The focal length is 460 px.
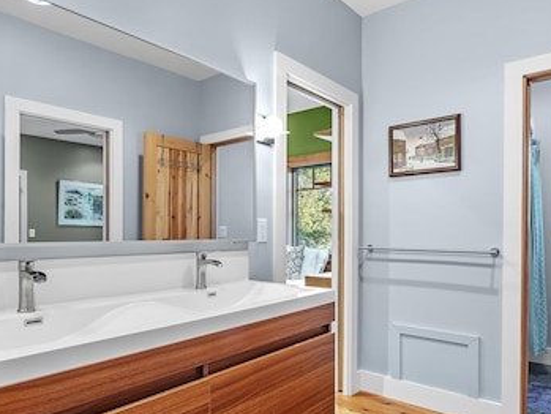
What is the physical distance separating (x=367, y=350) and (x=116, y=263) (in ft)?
6.71

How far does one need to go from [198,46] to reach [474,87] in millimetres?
1677

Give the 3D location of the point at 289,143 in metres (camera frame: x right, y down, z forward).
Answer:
(0.14, -0.70, 4.97)

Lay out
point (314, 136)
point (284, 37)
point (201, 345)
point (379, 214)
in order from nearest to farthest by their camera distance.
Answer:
point (201, 345), point (284, 37), point (379, 214), point (314, 136)

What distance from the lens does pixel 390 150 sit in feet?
9.94

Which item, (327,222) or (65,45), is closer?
(65,45)

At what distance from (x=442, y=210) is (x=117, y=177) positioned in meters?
1.98

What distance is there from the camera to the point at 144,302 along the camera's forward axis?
1.48 m

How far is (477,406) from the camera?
2662 mm

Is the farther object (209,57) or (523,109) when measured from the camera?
(523,109)

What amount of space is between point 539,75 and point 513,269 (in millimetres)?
1052

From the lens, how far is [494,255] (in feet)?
8.54

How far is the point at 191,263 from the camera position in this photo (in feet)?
6.34

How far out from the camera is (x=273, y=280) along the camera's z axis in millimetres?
2329

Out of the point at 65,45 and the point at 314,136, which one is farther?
the point at 314,136

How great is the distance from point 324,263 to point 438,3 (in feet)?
8.31

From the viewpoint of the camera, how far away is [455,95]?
2792 mm

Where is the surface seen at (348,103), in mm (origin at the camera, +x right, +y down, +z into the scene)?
(469, -682, 3037)

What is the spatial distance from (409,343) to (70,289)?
7.18 ft

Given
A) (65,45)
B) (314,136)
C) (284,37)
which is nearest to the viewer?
(65,45)

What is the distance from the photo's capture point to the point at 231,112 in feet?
6.86

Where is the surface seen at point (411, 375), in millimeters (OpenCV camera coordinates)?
(837, 1049, 2932)

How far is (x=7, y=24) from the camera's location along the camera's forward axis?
1321 millimetres
